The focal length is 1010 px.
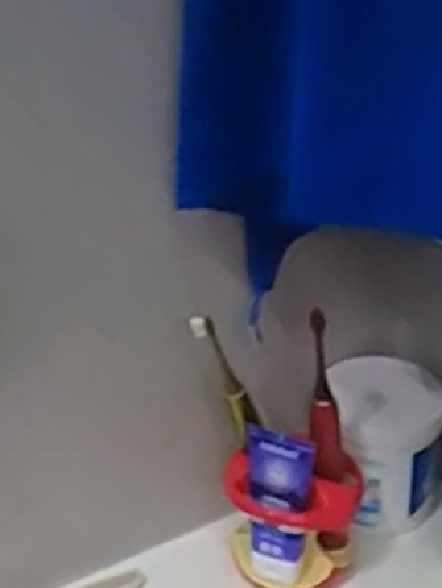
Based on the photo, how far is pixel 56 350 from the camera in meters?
0.823

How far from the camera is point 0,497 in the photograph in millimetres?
842

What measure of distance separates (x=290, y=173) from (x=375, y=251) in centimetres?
21.0

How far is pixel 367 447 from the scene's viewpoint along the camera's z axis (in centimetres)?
88.1

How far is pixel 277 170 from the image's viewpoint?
716mm

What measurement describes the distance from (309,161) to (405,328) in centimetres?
30.5

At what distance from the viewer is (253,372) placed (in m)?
0.906

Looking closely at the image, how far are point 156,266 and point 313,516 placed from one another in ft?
0.787

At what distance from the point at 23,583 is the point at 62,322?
0.233 metres

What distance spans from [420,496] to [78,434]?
0.311m

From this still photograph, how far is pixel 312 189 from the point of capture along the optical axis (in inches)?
27.42

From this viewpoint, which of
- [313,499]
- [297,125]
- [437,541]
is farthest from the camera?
[437,541]

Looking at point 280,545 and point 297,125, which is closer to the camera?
point 297,125

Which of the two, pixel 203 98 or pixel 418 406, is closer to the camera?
pixel 203 98

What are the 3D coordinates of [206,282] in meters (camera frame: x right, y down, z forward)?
(-0.013, -0.010, 0.867)

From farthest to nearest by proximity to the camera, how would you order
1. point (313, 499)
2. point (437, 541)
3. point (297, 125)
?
point (437, 541), point (313, 499), point (297, 125)

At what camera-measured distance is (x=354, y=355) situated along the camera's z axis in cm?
95.3

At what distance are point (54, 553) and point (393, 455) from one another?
1.001ft

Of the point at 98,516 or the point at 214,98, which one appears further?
the point at 98,516

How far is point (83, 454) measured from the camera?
2.859 feet

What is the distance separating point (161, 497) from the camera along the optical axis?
911 mm

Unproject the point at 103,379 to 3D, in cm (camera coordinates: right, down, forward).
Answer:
(-10.1, 7.2, 85.8)

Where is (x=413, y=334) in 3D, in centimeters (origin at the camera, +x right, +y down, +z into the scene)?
(17.8, 3.7, 94.7)
